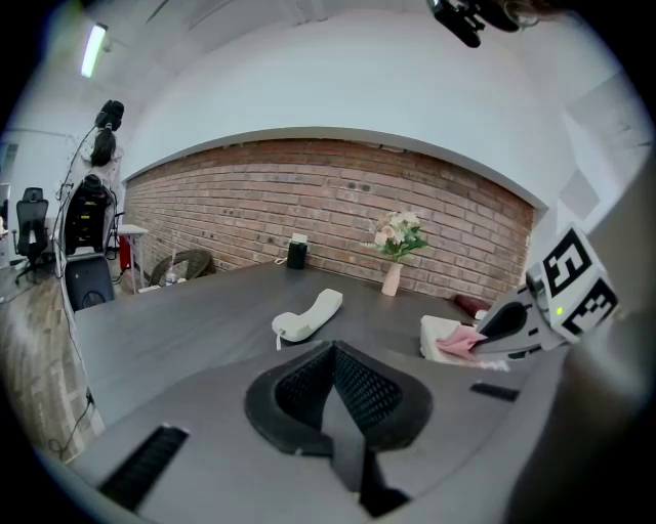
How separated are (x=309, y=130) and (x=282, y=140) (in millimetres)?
243

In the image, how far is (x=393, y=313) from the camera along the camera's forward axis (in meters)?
0.427

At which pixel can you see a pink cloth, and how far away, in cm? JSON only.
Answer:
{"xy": [462, 340], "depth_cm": 15.7}

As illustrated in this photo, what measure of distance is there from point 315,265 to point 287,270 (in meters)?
0.189

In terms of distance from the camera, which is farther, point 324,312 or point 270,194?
point 270,194

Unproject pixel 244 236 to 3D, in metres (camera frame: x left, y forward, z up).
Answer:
(0.525, 0.874, 0.158)

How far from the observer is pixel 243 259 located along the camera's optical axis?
892 millimetres

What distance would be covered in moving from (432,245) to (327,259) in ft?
1.727

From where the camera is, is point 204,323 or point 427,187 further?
point 427,187

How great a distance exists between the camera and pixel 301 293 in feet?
1.474

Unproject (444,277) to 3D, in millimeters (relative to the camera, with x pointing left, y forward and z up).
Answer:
(-576, 673, -77)

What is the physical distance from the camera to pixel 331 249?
775 mm

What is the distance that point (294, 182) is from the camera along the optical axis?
2.535ft

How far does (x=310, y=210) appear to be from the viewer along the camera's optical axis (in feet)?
2.541

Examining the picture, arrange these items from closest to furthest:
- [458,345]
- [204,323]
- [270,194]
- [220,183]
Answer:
[458,345] < [204,323] < [270,194] < [220,183]

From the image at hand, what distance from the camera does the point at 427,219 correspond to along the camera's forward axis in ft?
2.166

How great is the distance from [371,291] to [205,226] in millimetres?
1195

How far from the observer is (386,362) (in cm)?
7.0
